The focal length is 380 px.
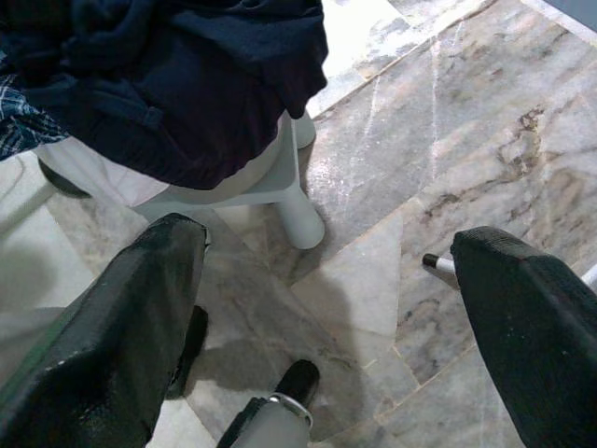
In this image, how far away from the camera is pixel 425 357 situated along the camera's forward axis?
737mm

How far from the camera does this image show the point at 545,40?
919 mm

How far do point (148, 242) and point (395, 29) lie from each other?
1.072 m

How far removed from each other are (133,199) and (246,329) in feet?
1.743

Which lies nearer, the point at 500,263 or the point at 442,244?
the point at 500,263

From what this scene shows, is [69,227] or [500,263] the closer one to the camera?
[500,263]

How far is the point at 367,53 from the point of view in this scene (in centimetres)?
96.8

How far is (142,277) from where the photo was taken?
0.068 meters

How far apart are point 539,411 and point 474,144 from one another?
89.2 cm

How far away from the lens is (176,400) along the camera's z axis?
771 millimetres

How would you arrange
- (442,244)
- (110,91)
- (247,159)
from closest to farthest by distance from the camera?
(110,91), (247,159), (442,244)

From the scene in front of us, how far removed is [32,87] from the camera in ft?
0.932

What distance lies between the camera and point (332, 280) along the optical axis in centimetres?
80.3

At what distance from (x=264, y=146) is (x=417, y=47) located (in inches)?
30.40

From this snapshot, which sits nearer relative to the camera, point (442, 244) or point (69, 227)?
point (442, 244)

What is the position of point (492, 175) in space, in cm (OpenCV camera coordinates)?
(42.9, -10.0, 83.1)

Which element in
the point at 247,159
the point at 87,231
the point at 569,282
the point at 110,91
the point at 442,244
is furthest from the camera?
the point at 87,231

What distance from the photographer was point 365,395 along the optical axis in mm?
733

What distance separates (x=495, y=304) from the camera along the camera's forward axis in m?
0.081

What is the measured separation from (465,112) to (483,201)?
0.728 ft

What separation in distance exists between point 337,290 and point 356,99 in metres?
0.466

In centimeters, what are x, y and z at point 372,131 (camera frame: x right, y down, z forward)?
(18.0, -21.2, 89.7)

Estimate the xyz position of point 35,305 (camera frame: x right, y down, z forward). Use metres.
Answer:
(-0.597, 0.193, 0.879)
